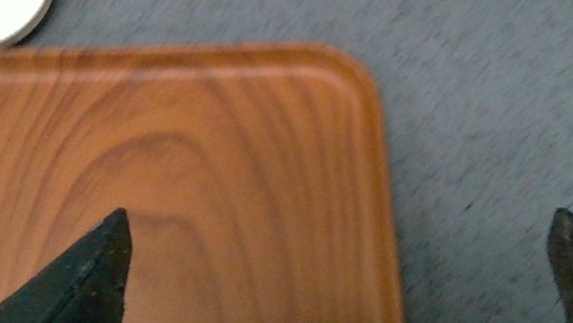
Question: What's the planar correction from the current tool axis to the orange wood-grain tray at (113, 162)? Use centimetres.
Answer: 7.9 cm to the left and 7.2 cm down

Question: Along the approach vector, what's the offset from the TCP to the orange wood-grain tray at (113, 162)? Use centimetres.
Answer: 11.5 cm

